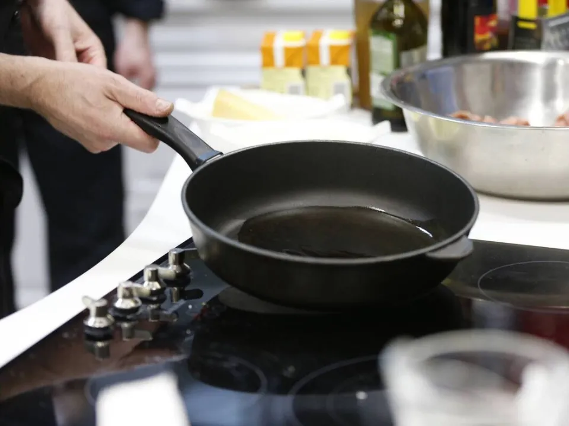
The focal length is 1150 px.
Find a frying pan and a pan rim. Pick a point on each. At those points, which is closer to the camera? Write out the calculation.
Frying pan: at (321, 218), depth ≈ 114.9 cm
Pan rim: at (330, 260), depth ≈ 93.2 cm
Depths: 93.2 < 114.9
Closer to the camera: pan rim
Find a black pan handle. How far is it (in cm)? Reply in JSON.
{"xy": [175, 137], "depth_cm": 112.5}
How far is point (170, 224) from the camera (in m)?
1.233
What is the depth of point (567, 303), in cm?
103.5
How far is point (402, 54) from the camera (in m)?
1.513
